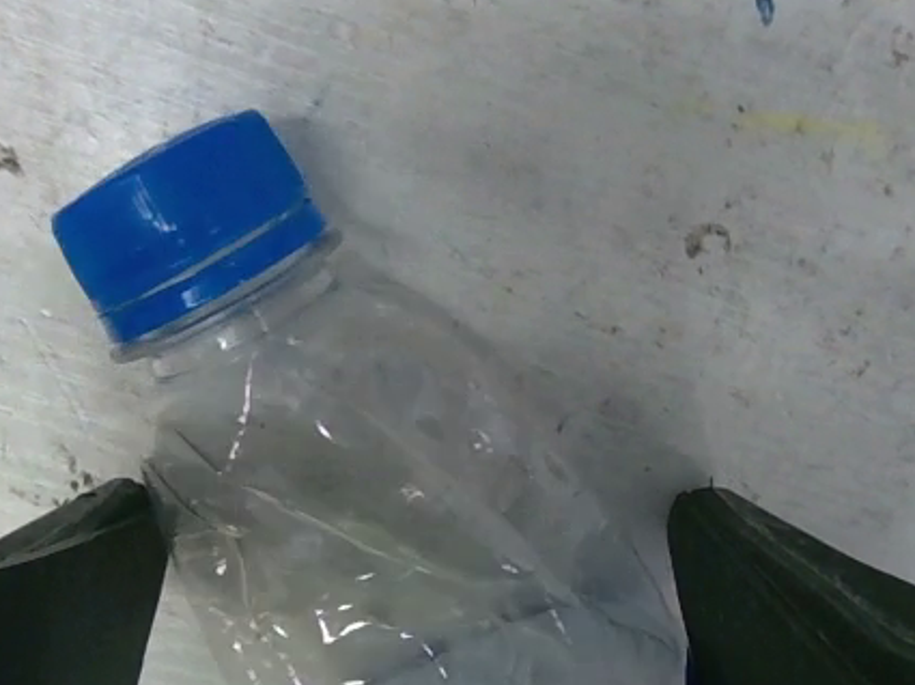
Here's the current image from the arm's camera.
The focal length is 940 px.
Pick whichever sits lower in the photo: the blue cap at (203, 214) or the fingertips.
the fingertips
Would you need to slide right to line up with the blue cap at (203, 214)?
no
